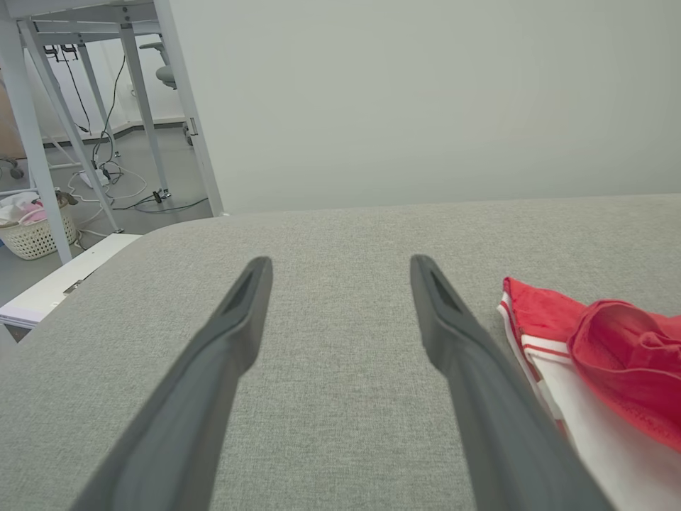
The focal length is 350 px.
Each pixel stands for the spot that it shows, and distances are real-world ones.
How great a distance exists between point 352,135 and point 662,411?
59.9cm

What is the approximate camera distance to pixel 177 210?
1495 mm

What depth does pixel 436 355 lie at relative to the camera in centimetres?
8.7

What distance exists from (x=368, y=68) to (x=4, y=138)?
2.666 m

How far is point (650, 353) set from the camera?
180 millimetres

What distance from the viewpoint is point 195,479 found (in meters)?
0.059

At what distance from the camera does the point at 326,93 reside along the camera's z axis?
24.61 inches

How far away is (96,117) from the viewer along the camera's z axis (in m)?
2.345

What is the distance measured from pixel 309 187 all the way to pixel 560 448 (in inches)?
27.96

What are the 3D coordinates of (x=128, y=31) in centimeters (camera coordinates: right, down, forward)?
(-81.1, -85.7, 123.1)

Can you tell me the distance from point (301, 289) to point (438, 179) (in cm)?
47.6

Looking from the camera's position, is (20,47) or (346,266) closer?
(346,266)

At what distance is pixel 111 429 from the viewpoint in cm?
23.1

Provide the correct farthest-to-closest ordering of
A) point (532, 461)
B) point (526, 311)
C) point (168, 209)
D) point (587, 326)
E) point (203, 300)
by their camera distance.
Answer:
point (168, 209), point (203, 300), point (526, 311), point (587, 326), point (532, 461)

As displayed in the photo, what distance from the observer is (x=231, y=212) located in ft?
2.605

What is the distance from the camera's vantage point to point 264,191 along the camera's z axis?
755 mm

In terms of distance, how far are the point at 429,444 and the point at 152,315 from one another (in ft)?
0.869

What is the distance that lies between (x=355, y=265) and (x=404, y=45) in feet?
1.425

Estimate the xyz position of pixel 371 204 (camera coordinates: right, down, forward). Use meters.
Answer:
(0.067, -0.112, 0.744)

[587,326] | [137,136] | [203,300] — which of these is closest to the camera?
[587,326]

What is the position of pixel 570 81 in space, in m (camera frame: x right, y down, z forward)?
(0.392, -0.296, 0.578)

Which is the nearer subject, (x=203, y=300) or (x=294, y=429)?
(x=294, y=429)
